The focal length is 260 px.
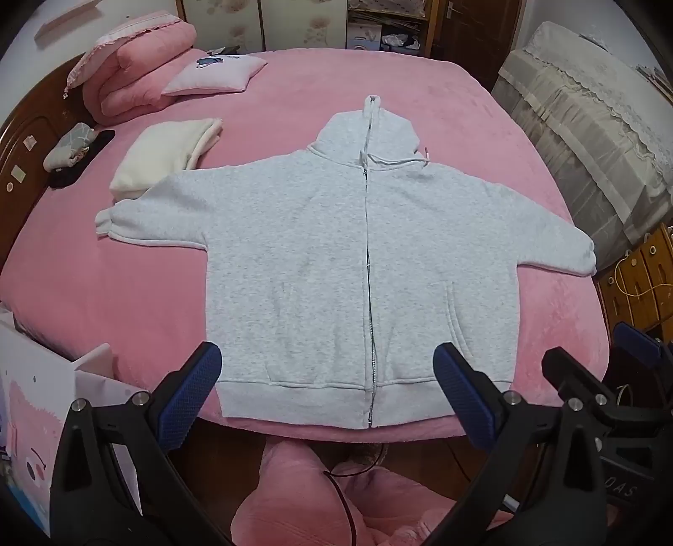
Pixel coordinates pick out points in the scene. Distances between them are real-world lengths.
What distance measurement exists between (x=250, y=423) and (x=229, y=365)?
0.11 m

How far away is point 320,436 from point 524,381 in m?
0.43

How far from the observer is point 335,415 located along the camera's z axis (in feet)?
1.25

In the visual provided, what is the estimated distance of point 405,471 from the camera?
0.97m

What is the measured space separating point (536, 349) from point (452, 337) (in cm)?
23.7

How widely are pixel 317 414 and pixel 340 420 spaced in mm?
40

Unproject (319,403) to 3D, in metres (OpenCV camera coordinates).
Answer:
(-0.024, 0.206, 0.383)

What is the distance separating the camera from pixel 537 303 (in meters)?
0.47

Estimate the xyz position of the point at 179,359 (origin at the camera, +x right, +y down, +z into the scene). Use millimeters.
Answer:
(-294, 158, 407)

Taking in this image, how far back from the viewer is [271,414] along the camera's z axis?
1.242ft

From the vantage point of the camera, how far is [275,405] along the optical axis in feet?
1.25

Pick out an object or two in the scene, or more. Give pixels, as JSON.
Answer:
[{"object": "pillow", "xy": [215, 74]}, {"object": "folded cream garment", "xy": [168, 156]}, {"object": "pink bed", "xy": [126, 286]}, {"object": "light grey zip-up hoodie", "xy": [337, 252]}, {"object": "wooden cabinet", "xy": [644, 277]}]

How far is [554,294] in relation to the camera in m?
0.48

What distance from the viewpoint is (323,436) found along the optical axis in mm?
386

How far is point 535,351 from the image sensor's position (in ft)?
1.40
